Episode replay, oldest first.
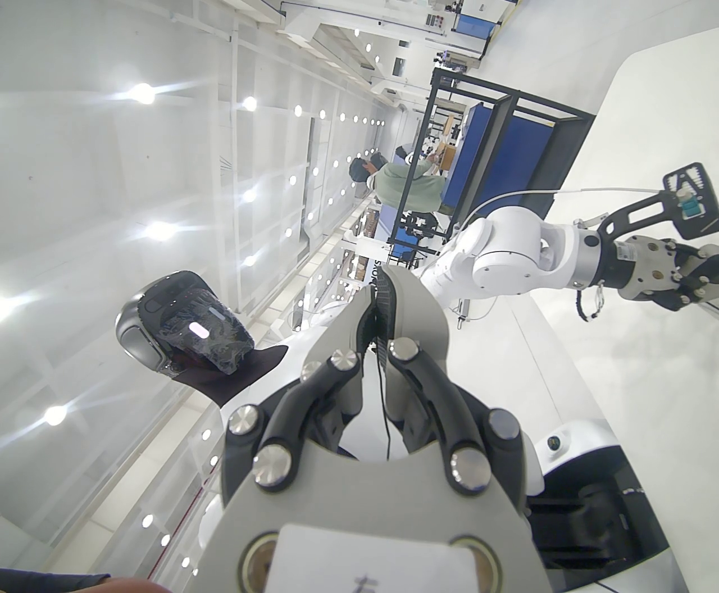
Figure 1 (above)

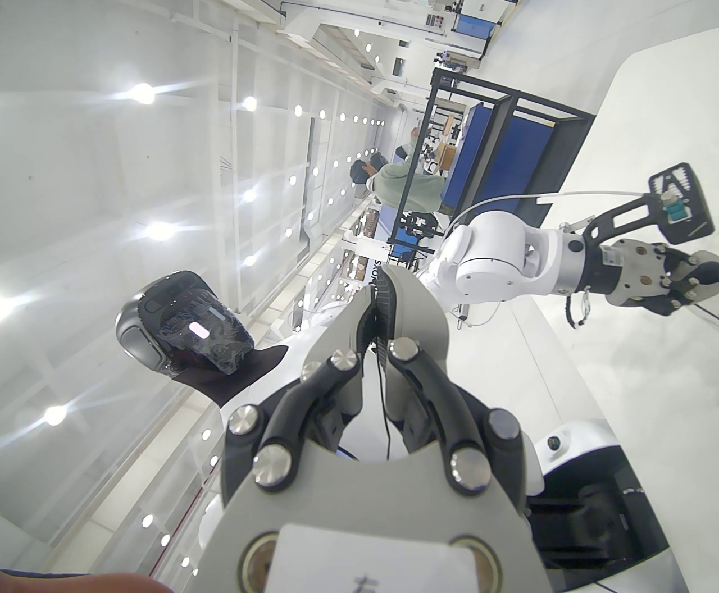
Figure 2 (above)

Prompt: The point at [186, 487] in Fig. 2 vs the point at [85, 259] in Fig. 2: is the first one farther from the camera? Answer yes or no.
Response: yes

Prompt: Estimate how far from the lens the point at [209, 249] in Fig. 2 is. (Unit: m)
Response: around 4.16 m

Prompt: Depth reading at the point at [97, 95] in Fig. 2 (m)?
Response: around 2.41 m

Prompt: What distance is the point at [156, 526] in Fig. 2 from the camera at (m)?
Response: around 3.51 m

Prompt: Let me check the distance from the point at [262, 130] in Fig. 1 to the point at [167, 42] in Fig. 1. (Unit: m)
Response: around 1.82 m

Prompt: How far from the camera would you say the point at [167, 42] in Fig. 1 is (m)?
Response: around 2.83 m

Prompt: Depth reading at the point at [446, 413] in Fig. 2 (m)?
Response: around 0.07 m

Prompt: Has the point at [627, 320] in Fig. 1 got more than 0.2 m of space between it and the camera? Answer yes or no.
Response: yes

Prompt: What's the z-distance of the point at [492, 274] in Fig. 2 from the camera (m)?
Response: around 0.31 m

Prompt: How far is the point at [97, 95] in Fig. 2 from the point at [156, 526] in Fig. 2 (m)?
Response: around 5.50 m

